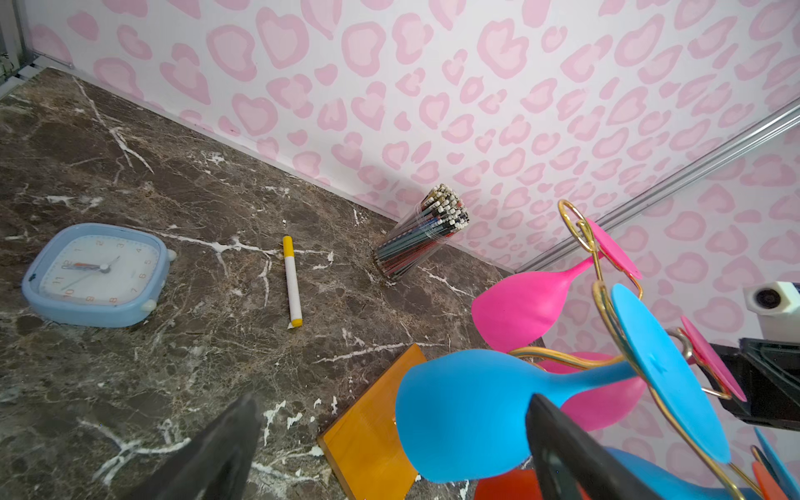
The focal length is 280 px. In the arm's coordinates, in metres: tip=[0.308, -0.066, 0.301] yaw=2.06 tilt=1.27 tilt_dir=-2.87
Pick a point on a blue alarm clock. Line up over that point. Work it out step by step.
Blue alarm clock: at (93, 282)
Where the gripper would land: (209, 484)
Gap right in the picture ≈ -0.159 m
Gap up in the picture ≈ 0.132 m
Picture right, in the arm's axes = (cos(yaw), sin(yaw)) = (cos(2.06), sin(2.06)) = (-0.470, 0.883)
Picture up, in the arm's axes = (-sin(yaw), cos(yaw)) = (-0.883, -0.470)
Move = gap right · picture right + gap up · picture up = -0.159 · (-0.470, 0.883) + 0.132 · (-0.883, -0.470) = (-0.042, -0.202) m
New position = tip + move = (0.308, -0.066) + (-0.042, -0.202) = (0.266, -0.268) m
Distance to move = √((-0.042)² + (-0.202)²) = 0.206 m
Lined up already (within 0.02 m)? 0.206 ≥ 0.02, so no
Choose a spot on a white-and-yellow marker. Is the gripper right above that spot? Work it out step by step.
White-and-yellow marker: at (296, 315)
Where the gripper would land: (209, 484)
Gap right in the picture ≈ 0.040 m
Gap up in the picture ≈ 0.176 m
Picture right, in the arm's axes = (cos(yaw), sin(yaw)) = (cos(2.06), sin(2.06)) = (-0.470, 0.883)
Picture up, in the arm's axes = (-sin(yaw), cos(yaw)) = (-0.883, -0.470)
Move = gap right · picture right + gap up · picture up = 0.040 · (-0.470, 0.883) + 0.176 · (-0.883, -0.470) = (-0.174, -0.047) m
New position = tip + move = (0.308, -0.066) + (-0.174, -0.047) = (0.134, -0.113) m
Distance to move = √((-0.174)² + (-0.047)²) = 0.180 m
Lined up (within 0.02 m)? 0.180 ≥ 0.02, so no
